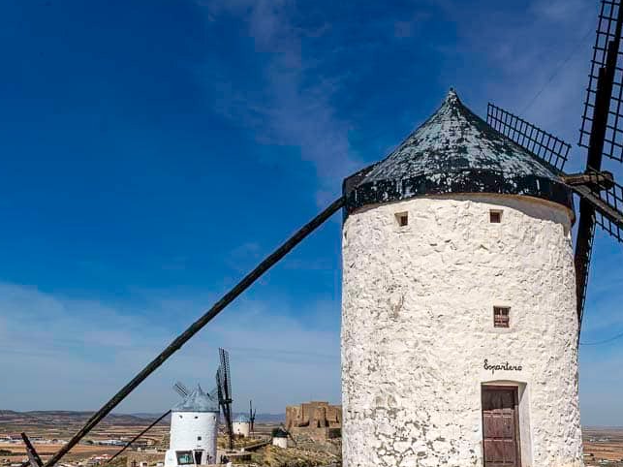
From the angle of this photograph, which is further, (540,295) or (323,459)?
(323,459)

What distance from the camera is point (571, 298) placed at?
1299 centimetres

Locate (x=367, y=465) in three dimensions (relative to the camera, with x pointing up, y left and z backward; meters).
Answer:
(-4.43, -1.08, -12.40)

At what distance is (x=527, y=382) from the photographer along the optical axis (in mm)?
12022

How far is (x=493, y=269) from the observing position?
40.3 ft

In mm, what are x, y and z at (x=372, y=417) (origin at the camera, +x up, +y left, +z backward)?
(-3529, -1181, -12466)

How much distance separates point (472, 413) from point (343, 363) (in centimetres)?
299

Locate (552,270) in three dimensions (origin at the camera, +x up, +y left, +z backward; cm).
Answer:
(-75, -481, -1279)

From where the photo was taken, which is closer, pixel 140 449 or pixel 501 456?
pixel 501 456

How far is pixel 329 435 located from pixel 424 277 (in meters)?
23.0

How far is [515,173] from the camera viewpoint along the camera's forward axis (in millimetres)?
12631

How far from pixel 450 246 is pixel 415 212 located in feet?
3.15

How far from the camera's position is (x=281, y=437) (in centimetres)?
3475

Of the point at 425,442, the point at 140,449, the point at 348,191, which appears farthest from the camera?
the point at 140,449

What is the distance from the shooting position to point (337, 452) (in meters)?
32.6

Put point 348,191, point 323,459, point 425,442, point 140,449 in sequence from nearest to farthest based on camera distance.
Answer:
1. point 425,442
2. point 348,191
3. point 323,459
4. point 140,449

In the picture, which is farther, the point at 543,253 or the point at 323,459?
the point at 323,459

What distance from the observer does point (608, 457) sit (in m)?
74.3

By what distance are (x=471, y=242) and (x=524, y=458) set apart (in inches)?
162

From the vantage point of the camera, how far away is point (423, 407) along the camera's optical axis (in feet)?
38.9

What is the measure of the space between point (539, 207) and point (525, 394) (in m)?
3.69

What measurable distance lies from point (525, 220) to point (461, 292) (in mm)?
2009

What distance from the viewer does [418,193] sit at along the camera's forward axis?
41.5 ft
